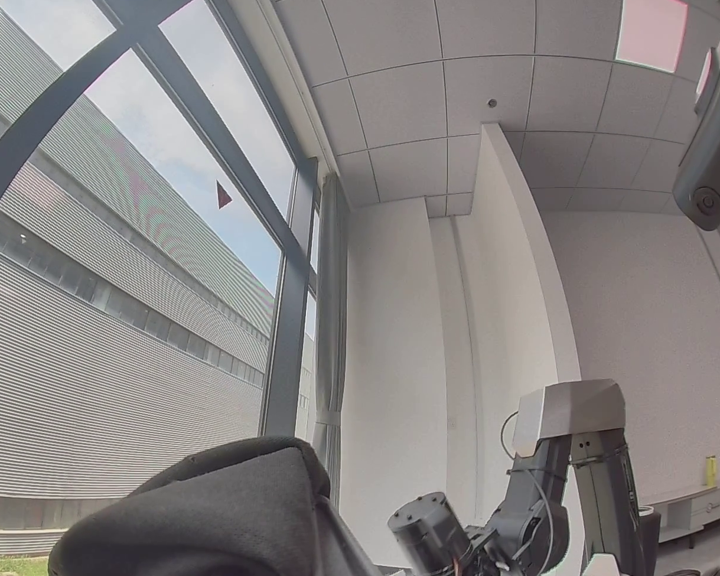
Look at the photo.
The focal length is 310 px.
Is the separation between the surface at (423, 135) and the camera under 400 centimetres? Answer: Yes.
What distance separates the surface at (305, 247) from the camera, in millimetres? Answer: Approximately 1947 millimetres.
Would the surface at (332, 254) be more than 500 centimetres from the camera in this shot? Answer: No.
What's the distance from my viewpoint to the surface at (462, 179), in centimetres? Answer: Approximately 260.2 centimetres.
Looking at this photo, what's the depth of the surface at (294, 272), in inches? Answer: Approximately 72.0 inches.
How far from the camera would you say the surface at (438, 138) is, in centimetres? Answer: Approximately 228.2 centimetres.
